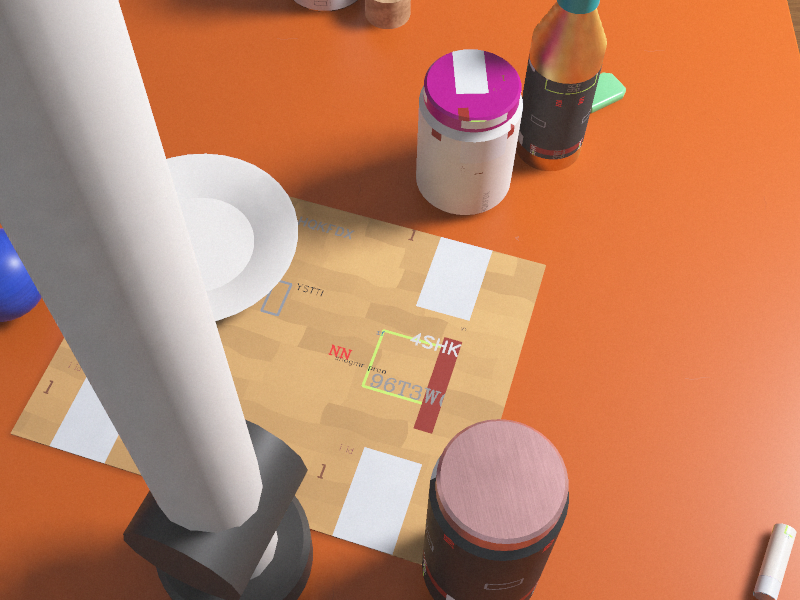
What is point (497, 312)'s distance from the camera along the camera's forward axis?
2.497 ft

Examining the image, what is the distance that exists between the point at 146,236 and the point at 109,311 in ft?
0.115

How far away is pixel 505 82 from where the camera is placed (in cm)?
73.1

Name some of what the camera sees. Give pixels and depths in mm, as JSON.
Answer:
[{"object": "jar", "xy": [468, 131], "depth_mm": 723}]

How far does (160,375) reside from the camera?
1.289 feet

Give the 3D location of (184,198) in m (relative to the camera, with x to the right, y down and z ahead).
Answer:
(-0.169, -0.079, 0.807)

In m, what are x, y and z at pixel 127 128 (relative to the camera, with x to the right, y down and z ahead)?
(-0.077, -0.049, 0.293)

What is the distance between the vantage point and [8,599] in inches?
25.54

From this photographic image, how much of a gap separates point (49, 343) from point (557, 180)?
40.9cm

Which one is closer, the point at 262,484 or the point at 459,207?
the point at 262,484

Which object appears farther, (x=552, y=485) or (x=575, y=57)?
(x=575, y=57)

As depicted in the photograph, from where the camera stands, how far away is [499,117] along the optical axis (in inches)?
28.24

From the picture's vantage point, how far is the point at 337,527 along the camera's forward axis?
67.4cm

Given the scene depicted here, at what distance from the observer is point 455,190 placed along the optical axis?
30.59 inches

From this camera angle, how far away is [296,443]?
2.311ft

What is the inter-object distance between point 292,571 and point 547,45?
15.72 inches

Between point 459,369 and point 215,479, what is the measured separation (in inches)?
11.13

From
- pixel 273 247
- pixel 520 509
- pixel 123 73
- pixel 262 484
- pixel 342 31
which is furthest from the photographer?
pixel 342 31
